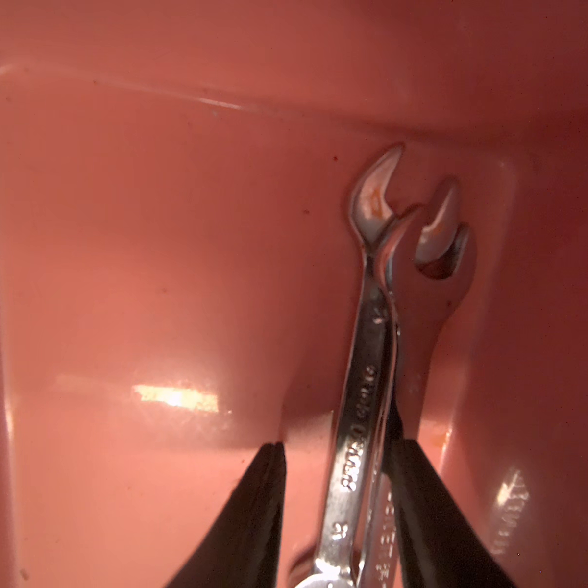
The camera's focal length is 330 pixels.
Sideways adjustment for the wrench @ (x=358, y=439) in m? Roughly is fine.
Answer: 0.01 m to the right
